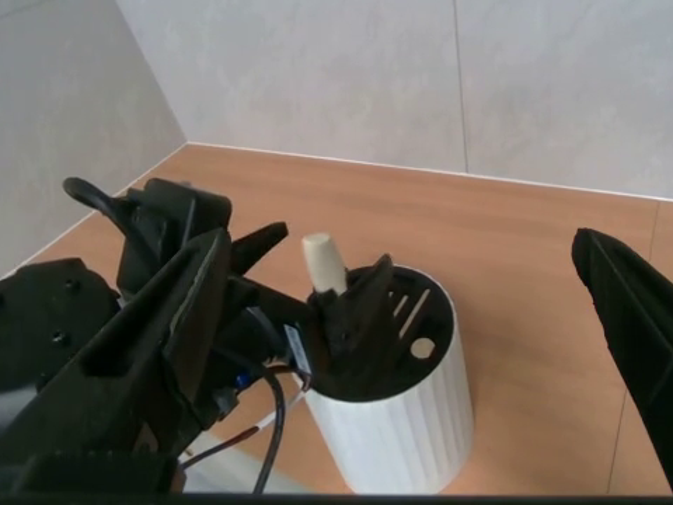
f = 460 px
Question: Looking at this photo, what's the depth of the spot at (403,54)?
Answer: 74.2 centimeters

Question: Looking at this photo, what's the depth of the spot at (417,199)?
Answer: 81.8 centimeters

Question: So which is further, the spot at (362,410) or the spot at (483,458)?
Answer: the spot at (483,458)

